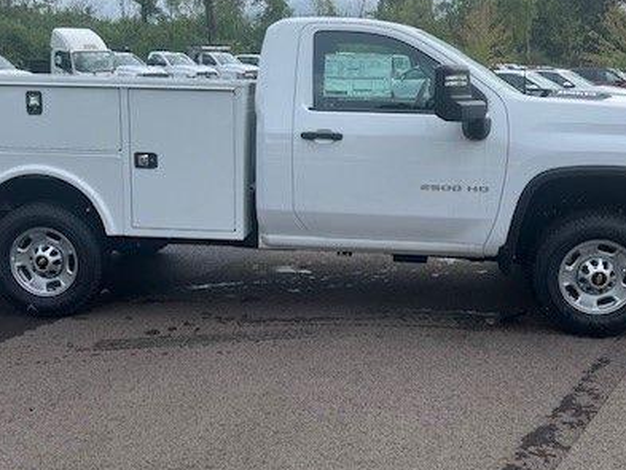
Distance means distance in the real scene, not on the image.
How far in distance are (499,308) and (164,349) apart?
252 cm

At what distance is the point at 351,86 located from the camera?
6.03 meters

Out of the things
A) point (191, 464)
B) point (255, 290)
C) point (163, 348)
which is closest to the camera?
point (191, 464)

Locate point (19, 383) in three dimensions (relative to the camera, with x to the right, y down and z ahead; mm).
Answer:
(-1675, 845, 5238)

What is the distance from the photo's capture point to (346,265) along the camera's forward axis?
8.21m

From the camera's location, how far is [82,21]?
52377 mm

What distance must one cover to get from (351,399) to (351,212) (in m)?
1.53

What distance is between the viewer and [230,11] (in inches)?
2337

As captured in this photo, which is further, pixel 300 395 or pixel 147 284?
pixel 147 284

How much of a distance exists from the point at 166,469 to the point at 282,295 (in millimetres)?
3125

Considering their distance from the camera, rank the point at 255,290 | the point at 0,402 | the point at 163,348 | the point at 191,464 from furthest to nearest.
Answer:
the point at 255,290 > the point at 163,348 > the point at 0,402 > the point at 191,464

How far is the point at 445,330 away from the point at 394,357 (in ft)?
2.31

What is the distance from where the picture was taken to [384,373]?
5.34 meters

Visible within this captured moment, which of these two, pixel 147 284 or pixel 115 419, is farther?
pixel 147 284

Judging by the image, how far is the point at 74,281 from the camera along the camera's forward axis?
6.46 meters

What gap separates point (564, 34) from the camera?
78.1m

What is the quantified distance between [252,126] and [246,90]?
0.26m

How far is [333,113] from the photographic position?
5979 mm

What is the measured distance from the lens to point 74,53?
27.8 m

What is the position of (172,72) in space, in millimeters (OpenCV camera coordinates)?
(-4888, -5668, 31558)

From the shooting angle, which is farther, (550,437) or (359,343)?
(359,343)

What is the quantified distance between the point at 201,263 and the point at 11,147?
8.10ft

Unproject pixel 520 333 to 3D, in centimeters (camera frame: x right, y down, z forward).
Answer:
(139, 66, 612)
